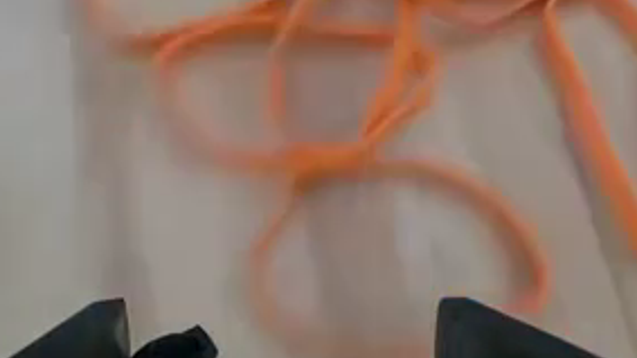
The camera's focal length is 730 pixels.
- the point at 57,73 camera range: 18 centimeters
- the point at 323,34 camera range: 19 centimeters
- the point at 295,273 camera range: 17 centimeters
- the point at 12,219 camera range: 16 centimeters
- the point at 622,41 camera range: 21 centimeters
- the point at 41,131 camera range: 17 centimeters
